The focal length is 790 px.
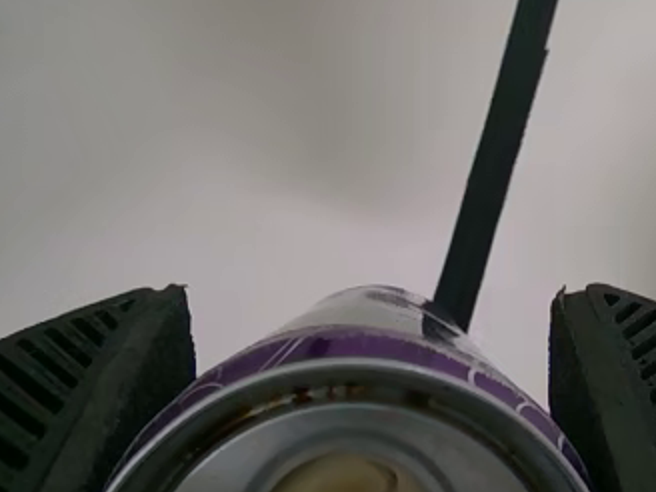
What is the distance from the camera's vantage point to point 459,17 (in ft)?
1.151

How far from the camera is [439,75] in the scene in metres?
0.349

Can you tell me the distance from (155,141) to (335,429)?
0.912 feet

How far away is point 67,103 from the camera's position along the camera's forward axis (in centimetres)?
34.2

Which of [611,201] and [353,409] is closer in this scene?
[353,409]

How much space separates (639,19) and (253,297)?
0.219 meters

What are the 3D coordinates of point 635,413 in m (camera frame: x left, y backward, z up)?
(-0.034, -0.084, -0.019)

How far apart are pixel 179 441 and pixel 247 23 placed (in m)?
0.290

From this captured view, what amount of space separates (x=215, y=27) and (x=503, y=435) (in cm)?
29.6

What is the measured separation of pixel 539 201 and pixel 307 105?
11.2 centimetres

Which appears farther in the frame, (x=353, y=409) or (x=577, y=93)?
(x=577, y=93)

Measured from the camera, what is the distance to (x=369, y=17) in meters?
0.349

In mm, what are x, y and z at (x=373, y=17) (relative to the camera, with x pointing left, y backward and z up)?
(-20, -349, 101)

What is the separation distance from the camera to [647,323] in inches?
4.01

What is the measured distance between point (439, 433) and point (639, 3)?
0.333 metres

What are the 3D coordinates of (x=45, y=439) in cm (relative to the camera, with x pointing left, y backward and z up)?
(3.0, -8.8, -2.1)

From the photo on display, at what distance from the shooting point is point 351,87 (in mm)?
347

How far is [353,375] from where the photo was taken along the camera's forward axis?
83mm

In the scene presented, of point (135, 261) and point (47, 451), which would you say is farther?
point (135, 261)

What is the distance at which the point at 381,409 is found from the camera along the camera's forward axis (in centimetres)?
8.2

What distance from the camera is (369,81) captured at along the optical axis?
34.8cm
